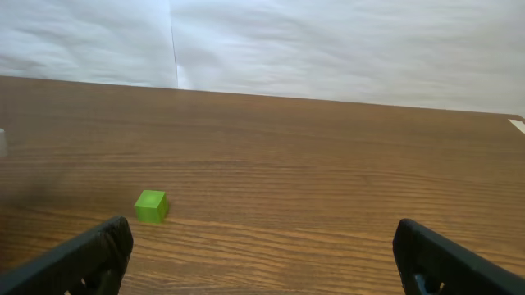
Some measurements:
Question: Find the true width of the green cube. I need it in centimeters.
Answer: Approximately 4 cm

